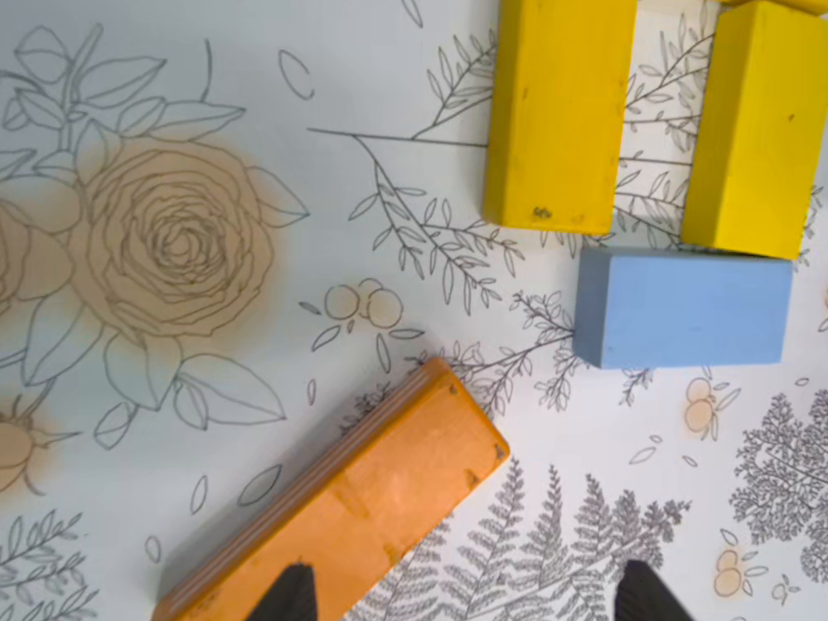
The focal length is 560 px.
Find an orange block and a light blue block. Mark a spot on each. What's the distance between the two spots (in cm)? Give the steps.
Orange block: pixel (342, 510), depth: about 12.9 cm
Light blue block: pixel (683, 310), depth: about 14.9 cm
Offset across the image: about 9.6 cm
Depth offset = 14.9 - 12.9 = 2.0 cm
Straight-line distance = sqrt(offset across the image^2 + depth offset^2) = sqrt(9.6^2 + 2.0^2) = 9.8 cm
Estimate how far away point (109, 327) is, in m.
0.121
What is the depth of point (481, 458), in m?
0.138
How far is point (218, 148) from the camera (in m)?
0.122
